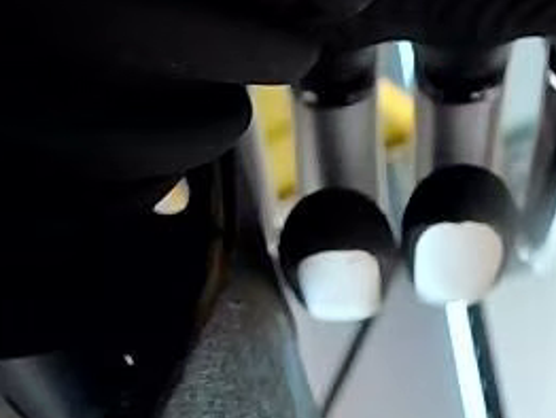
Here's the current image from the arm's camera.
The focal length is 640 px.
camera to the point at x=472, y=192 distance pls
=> I'd estimate 122 millimetres.
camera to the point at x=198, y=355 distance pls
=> I'd estimate 73 millimetres.
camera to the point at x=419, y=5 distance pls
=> I'd estimate 84 millimetres.
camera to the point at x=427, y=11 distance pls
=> I'd estimate 85 millimetres.
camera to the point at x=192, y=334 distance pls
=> I'd estimate 75 millimetres.
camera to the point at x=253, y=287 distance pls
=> I'd estimate 92 millimetres.
